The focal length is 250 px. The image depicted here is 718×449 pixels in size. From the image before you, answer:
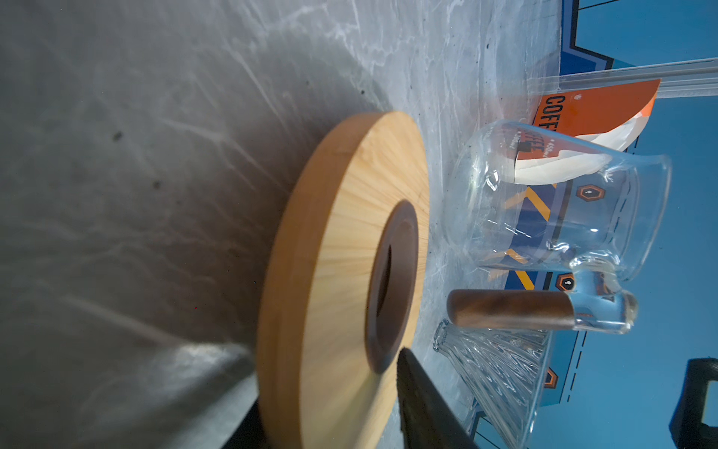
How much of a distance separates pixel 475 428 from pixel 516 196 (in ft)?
2.28

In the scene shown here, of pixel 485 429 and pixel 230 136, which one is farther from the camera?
pixel 485 429

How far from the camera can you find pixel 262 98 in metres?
0.07

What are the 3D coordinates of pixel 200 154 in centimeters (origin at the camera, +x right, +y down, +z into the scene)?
(-3.9, -1.6, 6.6)

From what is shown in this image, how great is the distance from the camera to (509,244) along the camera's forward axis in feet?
0.60

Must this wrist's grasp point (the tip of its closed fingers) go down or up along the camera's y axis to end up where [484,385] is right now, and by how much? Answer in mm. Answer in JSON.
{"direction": "down", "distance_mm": 76}

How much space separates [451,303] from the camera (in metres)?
0.16

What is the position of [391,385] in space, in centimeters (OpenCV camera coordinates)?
(1.8, 6.6, 10.7)

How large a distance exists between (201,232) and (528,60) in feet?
1.31

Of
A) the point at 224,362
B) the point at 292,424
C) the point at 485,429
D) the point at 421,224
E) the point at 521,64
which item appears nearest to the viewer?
the point at 292,424

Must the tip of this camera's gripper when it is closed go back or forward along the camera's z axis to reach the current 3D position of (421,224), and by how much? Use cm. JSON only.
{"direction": "forward", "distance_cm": 2.8}

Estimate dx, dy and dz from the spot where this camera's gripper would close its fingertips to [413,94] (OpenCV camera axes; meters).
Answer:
(0.035, -0.114, 0.041)

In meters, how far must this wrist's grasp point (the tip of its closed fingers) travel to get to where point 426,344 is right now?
0.17

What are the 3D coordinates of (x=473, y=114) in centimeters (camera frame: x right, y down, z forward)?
(10.1, -8.1, 20.6)

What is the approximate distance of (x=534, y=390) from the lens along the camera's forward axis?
0.567ft

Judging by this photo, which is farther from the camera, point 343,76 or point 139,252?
point 343,76

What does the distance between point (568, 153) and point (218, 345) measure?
218 mm

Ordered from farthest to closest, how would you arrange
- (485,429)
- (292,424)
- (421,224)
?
(485,429), (421,224), (292,424)

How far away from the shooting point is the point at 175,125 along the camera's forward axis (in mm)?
61

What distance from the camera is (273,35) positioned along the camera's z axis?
74 millimetres

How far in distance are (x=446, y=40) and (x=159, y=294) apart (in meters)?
0.18

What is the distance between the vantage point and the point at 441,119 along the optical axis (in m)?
0.17

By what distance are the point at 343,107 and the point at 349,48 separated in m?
0.02

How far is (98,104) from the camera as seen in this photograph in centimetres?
5.1

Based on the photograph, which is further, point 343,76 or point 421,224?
point 421,224

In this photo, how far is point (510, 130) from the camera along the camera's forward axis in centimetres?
18.4
